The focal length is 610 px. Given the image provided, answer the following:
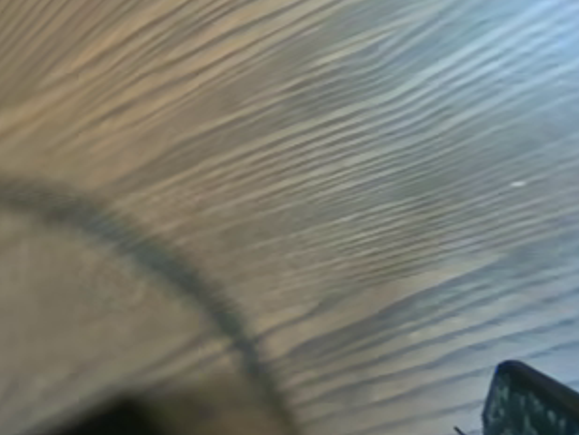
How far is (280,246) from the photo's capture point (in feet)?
0.927

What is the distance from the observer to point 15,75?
343 mm

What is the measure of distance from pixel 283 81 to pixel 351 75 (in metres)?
0.031

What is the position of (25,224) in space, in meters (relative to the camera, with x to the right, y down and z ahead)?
(-0.167, 0.005, 0.366)

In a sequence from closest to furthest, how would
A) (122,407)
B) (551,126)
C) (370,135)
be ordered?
1. (551,126)
2. (370,135)
3. (122,407)

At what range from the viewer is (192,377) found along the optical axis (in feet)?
1.063

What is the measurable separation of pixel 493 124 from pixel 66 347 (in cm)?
27.8

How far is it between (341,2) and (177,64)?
3.45 inches

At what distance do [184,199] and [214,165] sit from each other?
2.6cm

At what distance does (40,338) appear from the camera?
0.380 m

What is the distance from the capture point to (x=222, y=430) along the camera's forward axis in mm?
321

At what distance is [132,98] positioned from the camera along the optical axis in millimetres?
305

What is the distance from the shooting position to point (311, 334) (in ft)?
0.932

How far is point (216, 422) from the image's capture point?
12.69 inches

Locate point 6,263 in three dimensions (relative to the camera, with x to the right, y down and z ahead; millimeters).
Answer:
(-187, 31, 384)

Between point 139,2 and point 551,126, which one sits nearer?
point 551,126

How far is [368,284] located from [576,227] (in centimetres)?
8.0

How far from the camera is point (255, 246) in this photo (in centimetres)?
28.8

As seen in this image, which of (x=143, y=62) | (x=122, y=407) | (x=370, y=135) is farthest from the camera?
(x=122, y=407)

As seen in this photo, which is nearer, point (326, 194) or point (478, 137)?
point (478, 137)

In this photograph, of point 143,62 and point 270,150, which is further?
point 143,62

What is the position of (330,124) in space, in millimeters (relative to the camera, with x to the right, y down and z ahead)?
(17, -39, 259)

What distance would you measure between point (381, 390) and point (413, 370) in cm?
1.8
